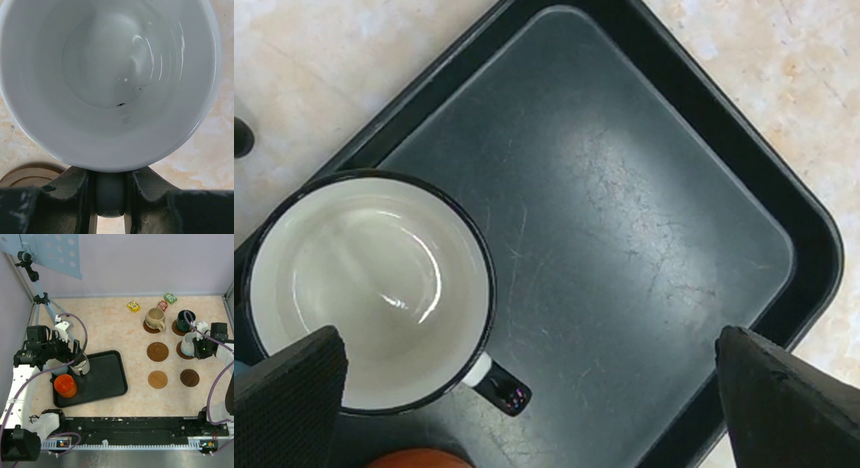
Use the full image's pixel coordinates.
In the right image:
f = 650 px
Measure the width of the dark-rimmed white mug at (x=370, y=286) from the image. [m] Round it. I'd say 0.09 metres.
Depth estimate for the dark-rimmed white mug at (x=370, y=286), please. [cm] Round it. It's about 24 centimetres away.
